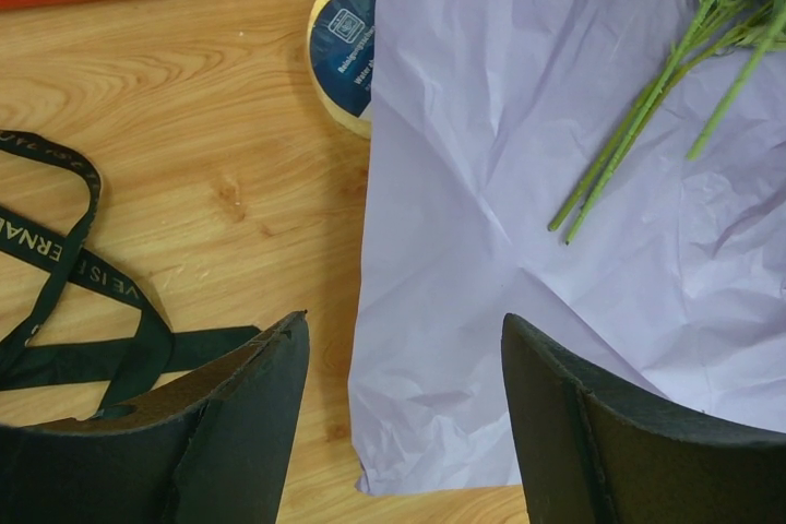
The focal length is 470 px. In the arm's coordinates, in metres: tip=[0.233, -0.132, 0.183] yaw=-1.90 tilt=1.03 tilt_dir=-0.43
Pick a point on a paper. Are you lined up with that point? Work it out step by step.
Paper: at (700, 292)
Where the gripper would land if it went straight down: (368, 326)
Gap right in the picture ≈ 0.265 m
Gap up in the picture ≈ 0.029 m
Picture right, in the arm's axes = (cos(yaw), sin(yaw)) = (cos(-1.90), sin(-1.90)) = (-0.323, -0.946)
Picture up, in the arm's axes = (-sin(yaw), cos(yaw)) = (0.946, -0.323)
Move = gap right × picture right + gap up × picture up = 0.265 × (-0.323, -0.946) + 0.029 × (0.946, -0.323) = (-0.058, -0.260) m
Goal = tip + move = (0.233, -0.132) + (-0.058, -0.260) = (0.175, -0.392) m
Distance to move = √((-0.058)² + (-0.260)²) = 0.266 m
Lined up (within 0.02 m)? 0.266 ≥ 0.02, so no
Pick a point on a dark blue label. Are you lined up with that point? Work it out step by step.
Dark blue label: at (343, 27)
Where the gripper would land if it went straight down: (368, 326)
Gap right in the picture ≈ -0.019 m
Gap up in the picture ≈ 0.187 m
Picture right, in the arm's axes = (cos(yaw), sin(yaw)) = (cos(-1.90), sin(-1.90)) = (-0.323, -0.946)
Picture up, in the arm's axes = (-sin(yaw), cos(yaw)) = (0.946, -0.323)
Move = gap right × picture right + gap up × picture up = -0.019 × (-0.323, -0.946) + 0.187 × (0.946, -0.323) = (0.183, -0.042) m
Goal = tip + move = (0.233, -0.132) + (0.183, -0.042) = (0.416, -0.174) m
Distance to move = √(0.183² + (-0.042)²) = 0.188 m
Lined up (within 0.02 m)? 0.188 ≥ 0.02, so no
